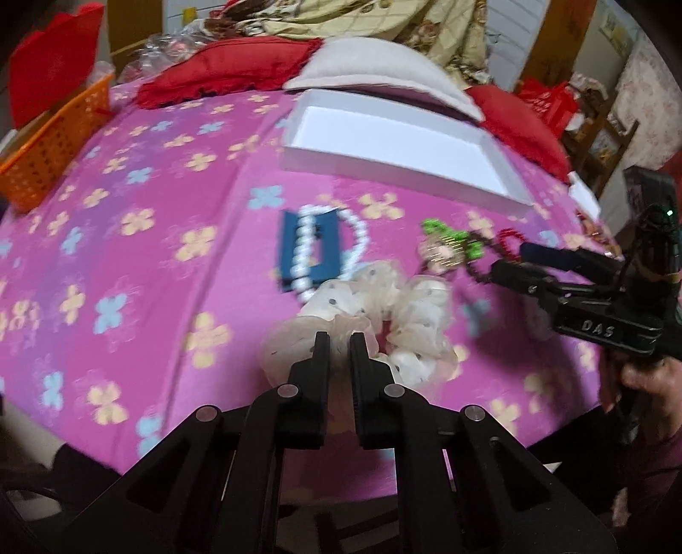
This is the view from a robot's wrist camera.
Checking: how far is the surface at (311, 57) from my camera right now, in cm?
Approximately 39.4 cm.
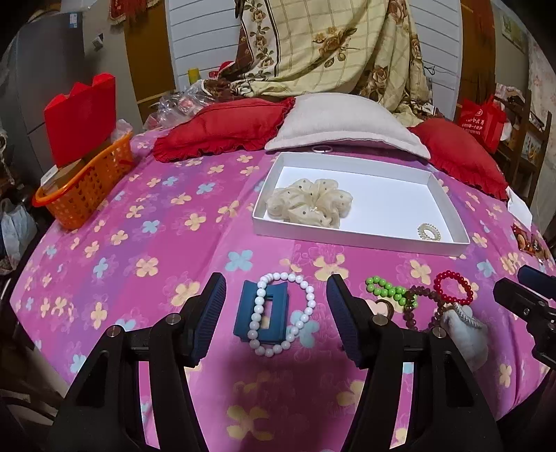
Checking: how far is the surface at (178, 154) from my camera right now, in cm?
Approximately 51.3 cm.
